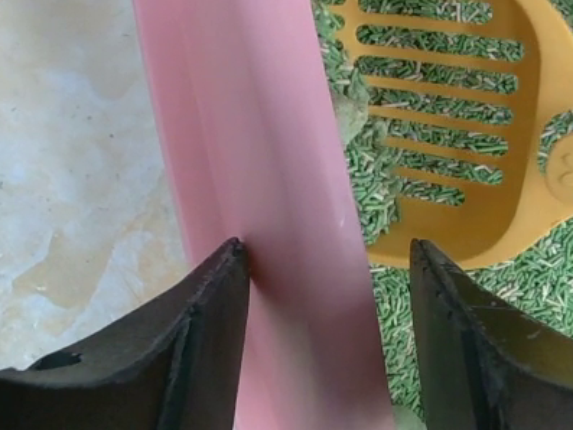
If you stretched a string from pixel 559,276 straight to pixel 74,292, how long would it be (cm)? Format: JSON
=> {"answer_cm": 21.1}
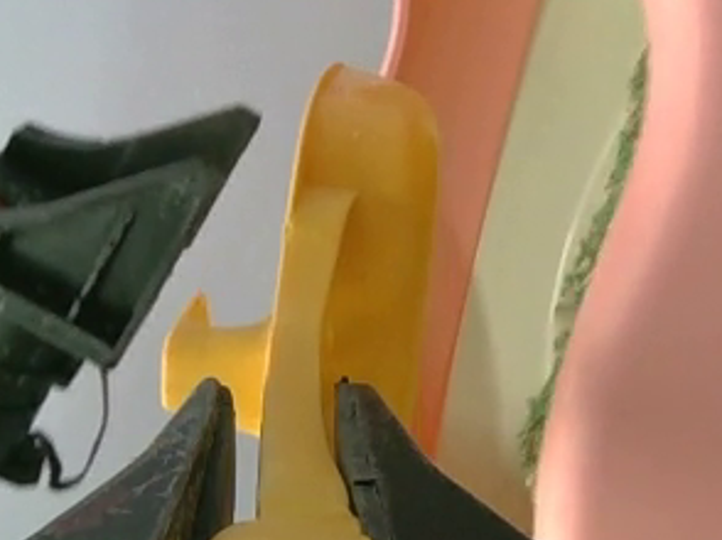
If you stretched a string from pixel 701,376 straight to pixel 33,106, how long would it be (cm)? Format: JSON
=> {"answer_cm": 74.5}
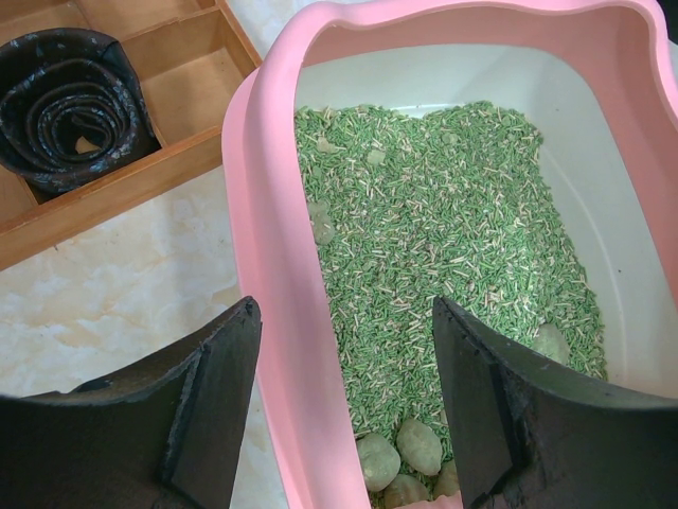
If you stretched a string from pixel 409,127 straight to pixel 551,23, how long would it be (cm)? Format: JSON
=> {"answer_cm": 12.8}
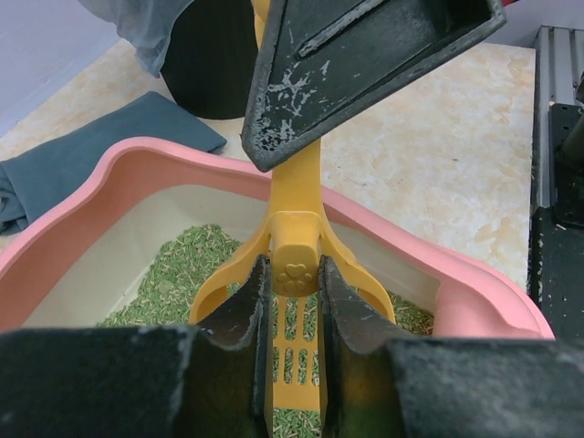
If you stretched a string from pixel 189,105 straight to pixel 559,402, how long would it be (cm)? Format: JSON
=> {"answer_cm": 52.5}
